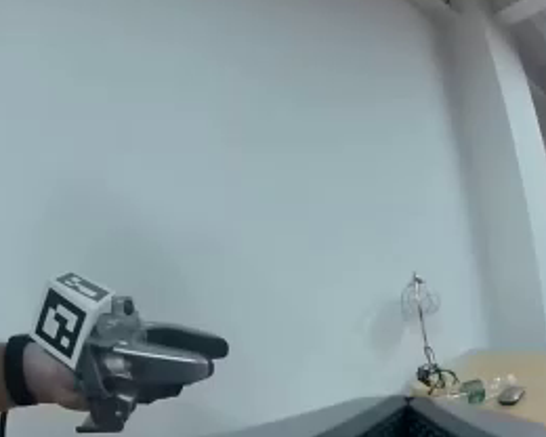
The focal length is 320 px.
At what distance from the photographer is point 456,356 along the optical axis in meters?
1.058

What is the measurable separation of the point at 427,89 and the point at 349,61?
483 mm

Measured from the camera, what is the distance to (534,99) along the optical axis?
2184 millimetres

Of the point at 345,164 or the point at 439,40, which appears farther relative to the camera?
the point at 439,40

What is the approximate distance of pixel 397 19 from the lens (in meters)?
1.374

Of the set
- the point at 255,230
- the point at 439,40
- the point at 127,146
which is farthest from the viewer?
the point at 439,40

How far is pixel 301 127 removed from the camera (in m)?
0.988

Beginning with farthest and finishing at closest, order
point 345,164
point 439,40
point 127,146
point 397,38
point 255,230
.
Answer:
1. point 439,40
2. point 397,38
3. point 345,164
4. point 255,230
5. point 127,146

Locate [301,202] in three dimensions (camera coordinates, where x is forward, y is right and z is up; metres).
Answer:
(0.931, 0.079, 0.045)

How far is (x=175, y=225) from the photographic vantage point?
77.2 centimetres

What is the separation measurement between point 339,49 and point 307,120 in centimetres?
37.8

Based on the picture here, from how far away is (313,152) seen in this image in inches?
38.99

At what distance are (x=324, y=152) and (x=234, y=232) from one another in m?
0.392

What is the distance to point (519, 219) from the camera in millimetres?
1159

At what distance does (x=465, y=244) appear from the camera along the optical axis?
1.234 m

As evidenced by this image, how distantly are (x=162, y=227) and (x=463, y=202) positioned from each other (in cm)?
123.3

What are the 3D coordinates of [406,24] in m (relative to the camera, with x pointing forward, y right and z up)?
(1.400, 0.588, 1.012)

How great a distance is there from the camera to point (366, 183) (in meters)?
1.053

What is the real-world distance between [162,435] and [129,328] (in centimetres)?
44.4

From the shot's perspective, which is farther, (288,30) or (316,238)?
(288,30)

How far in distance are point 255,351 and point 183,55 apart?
0.781m

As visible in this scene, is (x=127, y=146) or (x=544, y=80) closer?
(x=127, y=146)

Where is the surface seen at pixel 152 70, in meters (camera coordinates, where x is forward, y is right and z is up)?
(0.827, -0.322, 0.366)
